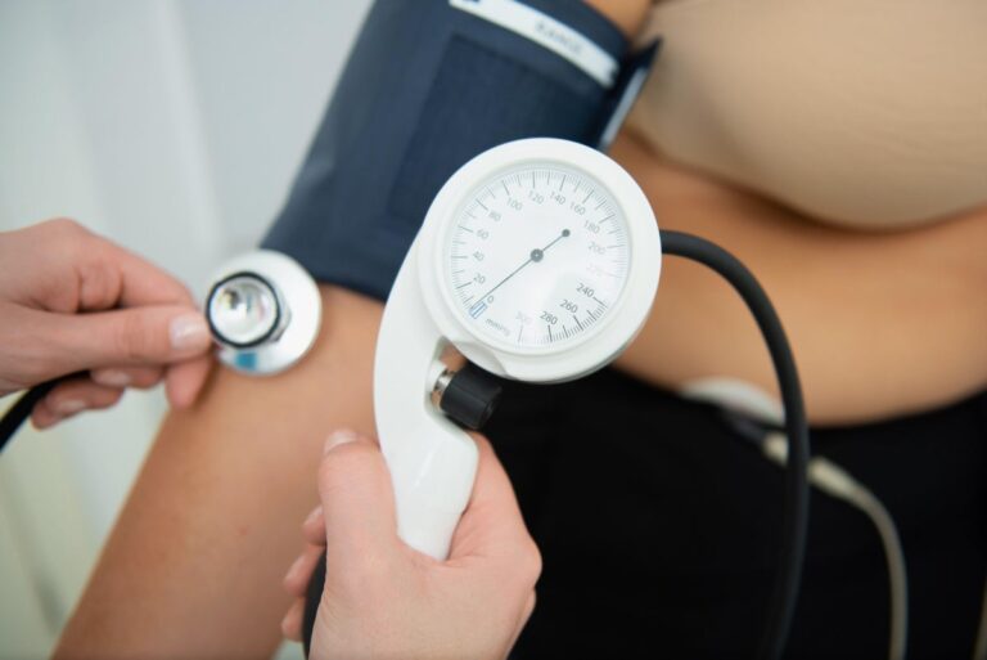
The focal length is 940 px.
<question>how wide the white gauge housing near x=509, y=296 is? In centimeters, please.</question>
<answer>6.1 cm</answer>
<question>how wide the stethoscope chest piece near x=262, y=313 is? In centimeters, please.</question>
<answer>4.1 cm</answer>
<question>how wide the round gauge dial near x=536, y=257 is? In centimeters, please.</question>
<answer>5.0 cm</answer>
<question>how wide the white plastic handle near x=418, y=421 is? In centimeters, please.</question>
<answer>2.5 cm</answer>
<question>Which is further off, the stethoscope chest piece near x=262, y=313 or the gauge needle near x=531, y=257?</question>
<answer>the stethoscope chest piece</answer>
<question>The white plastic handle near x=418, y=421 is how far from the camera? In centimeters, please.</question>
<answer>26.5 cm</answer>
